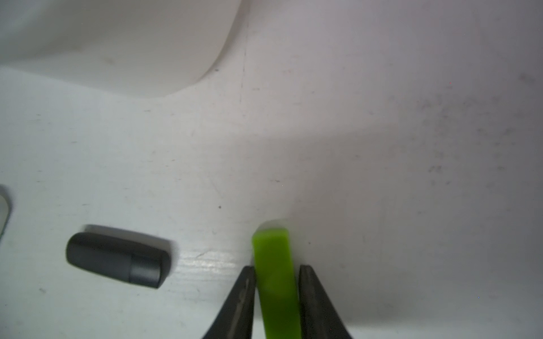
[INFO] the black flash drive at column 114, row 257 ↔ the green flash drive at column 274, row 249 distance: 7.9 centimeters
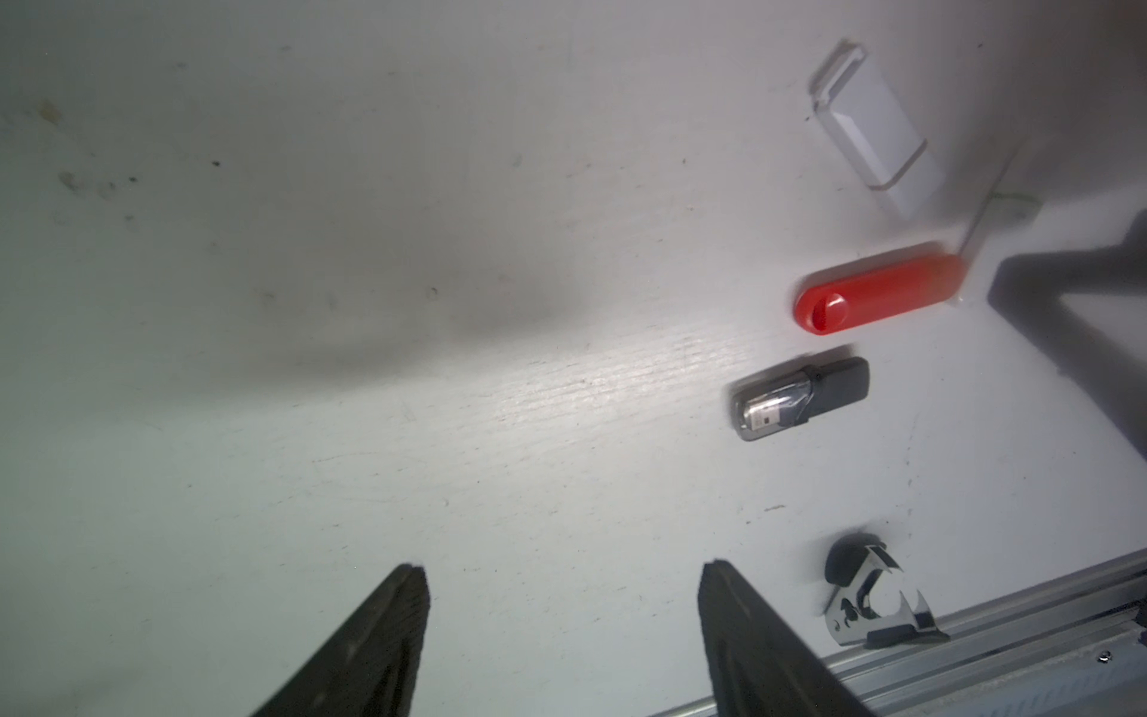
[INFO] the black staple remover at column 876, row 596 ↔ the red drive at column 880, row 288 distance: 14.1 centimeters
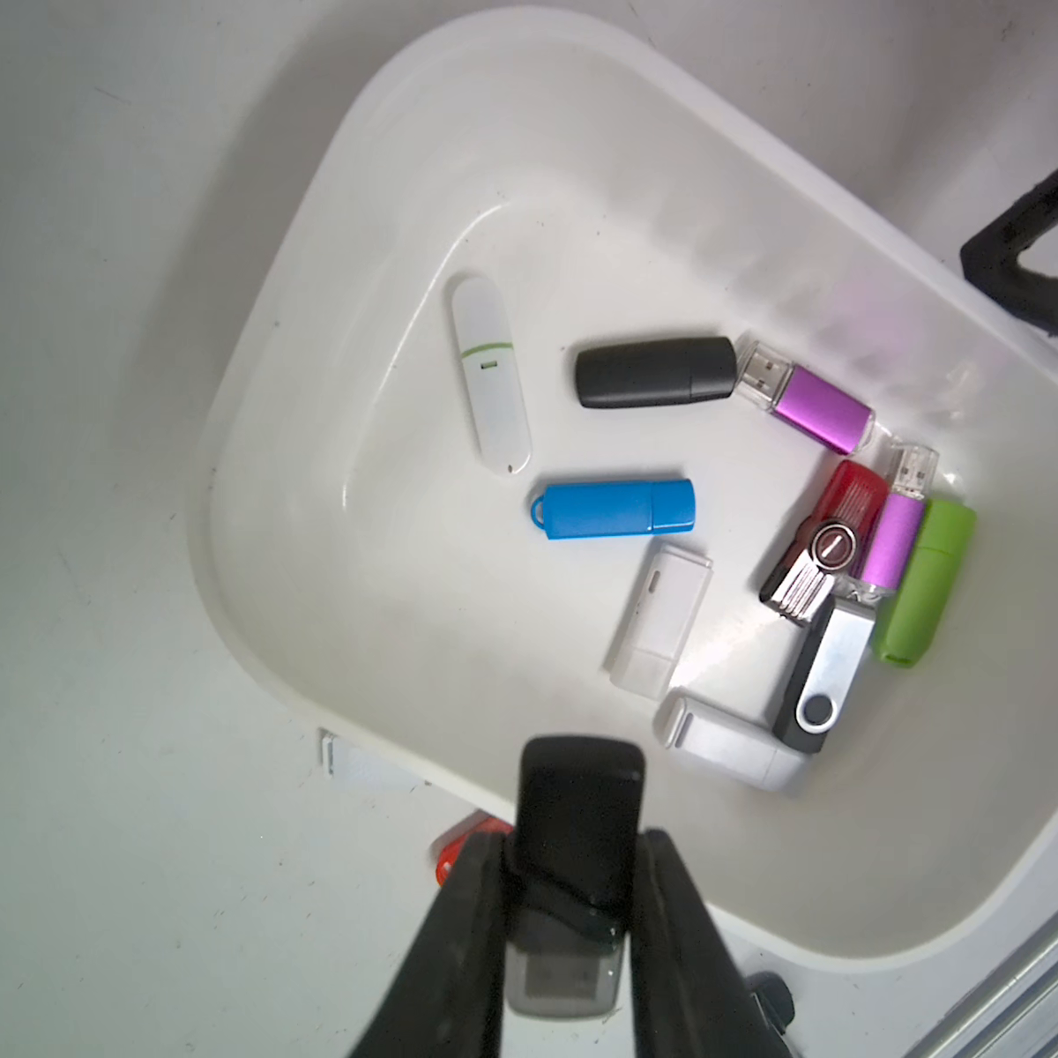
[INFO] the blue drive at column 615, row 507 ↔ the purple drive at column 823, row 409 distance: 7.7 centimeters
